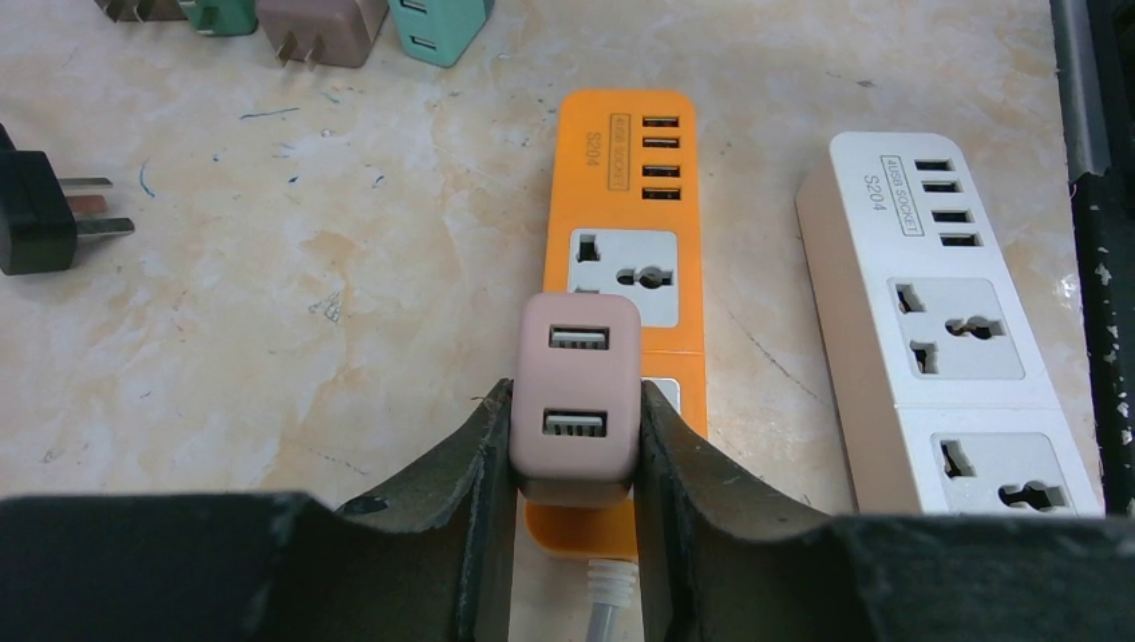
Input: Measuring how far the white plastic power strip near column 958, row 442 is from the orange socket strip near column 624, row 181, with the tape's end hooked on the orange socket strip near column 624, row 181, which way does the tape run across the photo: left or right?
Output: Right.
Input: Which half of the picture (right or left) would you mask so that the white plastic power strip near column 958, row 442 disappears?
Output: Right.
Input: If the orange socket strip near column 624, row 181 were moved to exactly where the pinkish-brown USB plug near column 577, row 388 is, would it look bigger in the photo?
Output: Yes.
